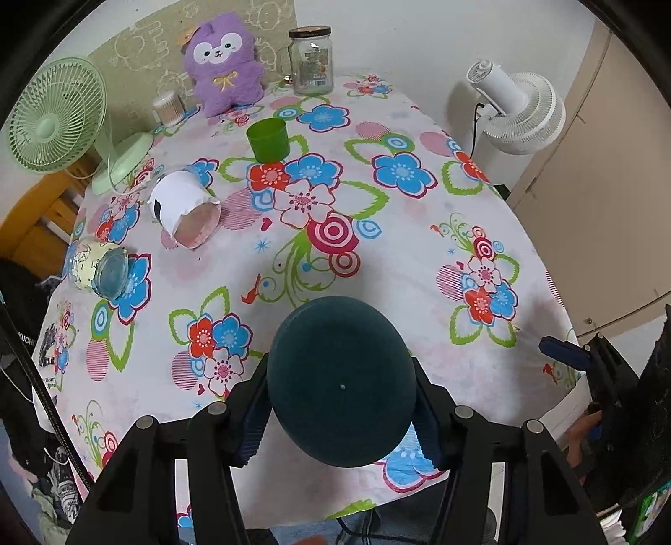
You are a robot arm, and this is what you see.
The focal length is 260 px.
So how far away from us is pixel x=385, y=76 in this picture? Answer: 48.3 cm
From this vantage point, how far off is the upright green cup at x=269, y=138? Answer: 26.6 cm
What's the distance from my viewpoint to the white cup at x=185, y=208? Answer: 20.2 cm
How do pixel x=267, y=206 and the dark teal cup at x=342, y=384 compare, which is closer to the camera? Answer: the dark teal cup at x=342, y=384
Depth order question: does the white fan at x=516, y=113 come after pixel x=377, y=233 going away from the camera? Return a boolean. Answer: true
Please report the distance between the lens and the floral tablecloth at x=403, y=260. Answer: 24.5 cm
